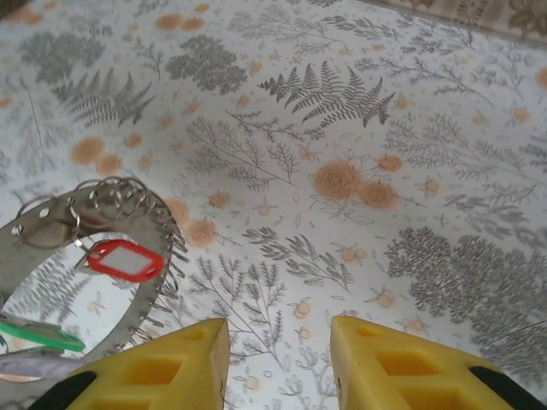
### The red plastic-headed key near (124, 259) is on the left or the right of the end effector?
For alignment with the red plastic-headed key near (124, 259), the direction of travel is left.

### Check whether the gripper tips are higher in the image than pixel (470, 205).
Nope.

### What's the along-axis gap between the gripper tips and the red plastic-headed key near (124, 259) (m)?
The approach-axis offset between the TCP and the red plastic-headed key near (124, 259) is 0.076 metres.

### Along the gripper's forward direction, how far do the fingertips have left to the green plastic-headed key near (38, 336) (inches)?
Along the tool axis, the green plastic-headed key near (38, 336) sits beyond the tool tip by 1.4 inches.

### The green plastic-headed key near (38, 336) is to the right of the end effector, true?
Nope

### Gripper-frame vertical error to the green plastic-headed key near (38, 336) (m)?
For the arm to point straight at the green plastic-headed key near (38, 336), its up/down shift in the gripper's own frame is 0.038 metres down.

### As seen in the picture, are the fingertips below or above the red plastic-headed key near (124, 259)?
The fingertips appear below the red plastic-headed key near (124, 259) in the picture.

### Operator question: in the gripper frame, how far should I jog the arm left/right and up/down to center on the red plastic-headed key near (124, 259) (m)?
In the end effector's frame, pointing the fingers straight at the red plastic-headed key near (124, 259) calls for a shift of 0.080 metres left and 0.027 metres down.

